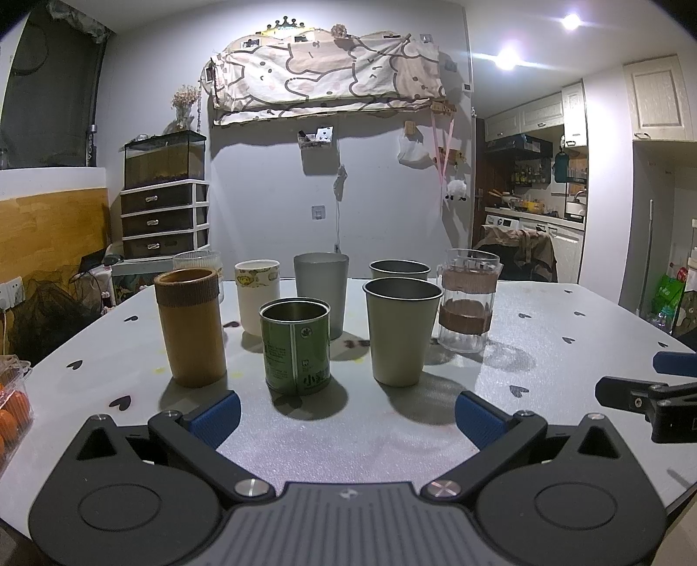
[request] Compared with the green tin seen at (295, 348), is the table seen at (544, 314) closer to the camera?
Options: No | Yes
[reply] No
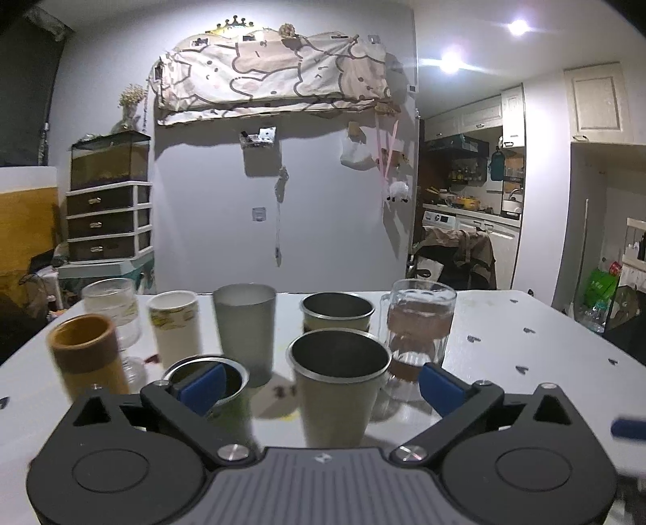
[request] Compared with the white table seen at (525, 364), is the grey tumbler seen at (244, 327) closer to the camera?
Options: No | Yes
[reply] Yes
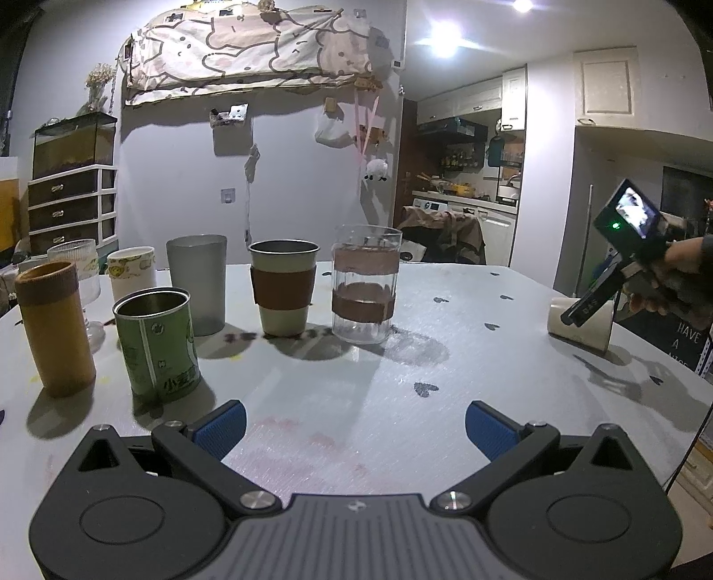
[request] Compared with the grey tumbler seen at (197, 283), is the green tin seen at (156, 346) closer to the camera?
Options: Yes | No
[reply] Yes
